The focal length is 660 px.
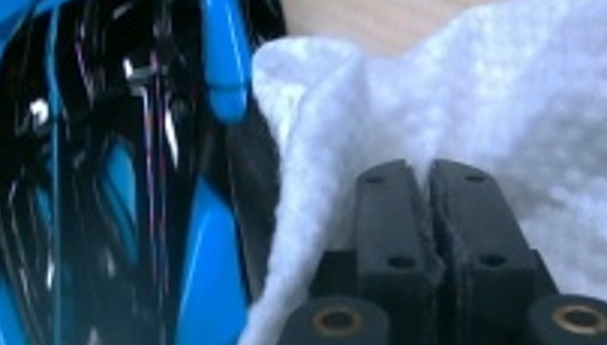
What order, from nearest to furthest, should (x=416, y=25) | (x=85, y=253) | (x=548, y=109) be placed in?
(x=548, y=109), (x=85, y=253), (x=416, y=25)

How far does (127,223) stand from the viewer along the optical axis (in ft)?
0.340

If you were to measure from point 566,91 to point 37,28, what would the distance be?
3.64 inches

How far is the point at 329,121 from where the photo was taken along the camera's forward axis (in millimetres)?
89

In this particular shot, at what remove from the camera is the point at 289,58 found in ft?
0.331

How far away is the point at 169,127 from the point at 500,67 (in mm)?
53

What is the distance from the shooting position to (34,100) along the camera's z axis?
116 millimetres

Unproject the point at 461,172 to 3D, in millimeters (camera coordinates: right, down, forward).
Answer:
(21, 0, 84)

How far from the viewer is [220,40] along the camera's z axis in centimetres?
11.9

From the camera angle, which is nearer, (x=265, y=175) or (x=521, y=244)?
(x=521, y=244)

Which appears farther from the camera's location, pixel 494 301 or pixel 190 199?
pixel 190 199

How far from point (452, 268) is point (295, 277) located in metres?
0.021

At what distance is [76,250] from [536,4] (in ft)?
0.259

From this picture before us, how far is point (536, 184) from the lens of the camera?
0.085 metres

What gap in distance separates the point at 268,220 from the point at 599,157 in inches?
1.80

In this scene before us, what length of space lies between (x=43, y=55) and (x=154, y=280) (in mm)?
47

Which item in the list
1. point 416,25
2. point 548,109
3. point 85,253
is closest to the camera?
point 548,109

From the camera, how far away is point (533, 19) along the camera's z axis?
9.2 centimetres

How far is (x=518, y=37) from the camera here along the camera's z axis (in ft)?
0.302

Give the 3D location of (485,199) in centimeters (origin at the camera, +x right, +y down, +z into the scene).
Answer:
(2.2, 0.3, 7.7)

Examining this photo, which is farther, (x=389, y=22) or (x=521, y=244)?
(x=389, y=22)

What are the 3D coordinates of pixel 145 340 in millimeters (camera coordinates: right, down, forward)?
(-22, 24, 95)

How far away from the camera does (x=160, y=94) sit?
11.1cm
